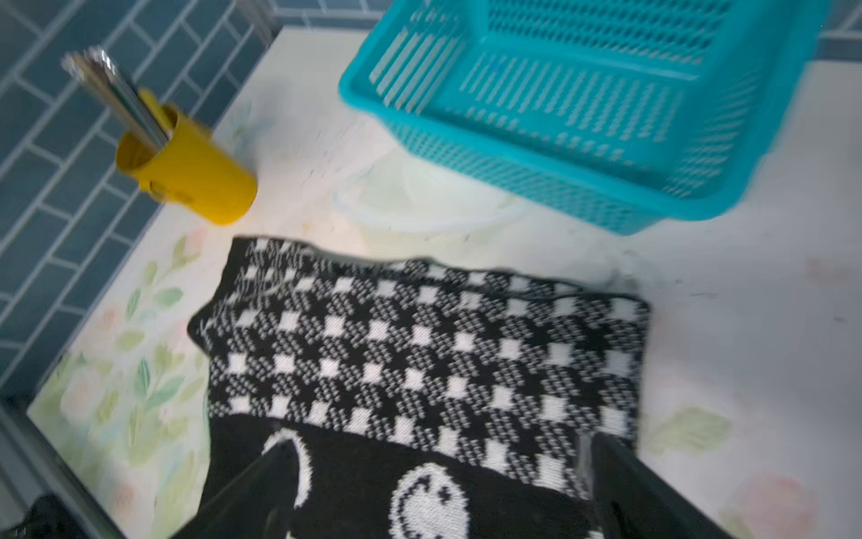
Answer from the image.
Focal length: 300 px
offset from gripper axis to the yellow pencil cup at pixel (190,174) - left 294 millimeters, then up 26 millimeters
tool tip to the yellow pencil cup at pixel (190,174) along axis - 311 millimeters
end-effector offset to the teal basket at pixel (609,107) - right 196 millimeters, then up 94 millimeters, then forward 320 millimeters
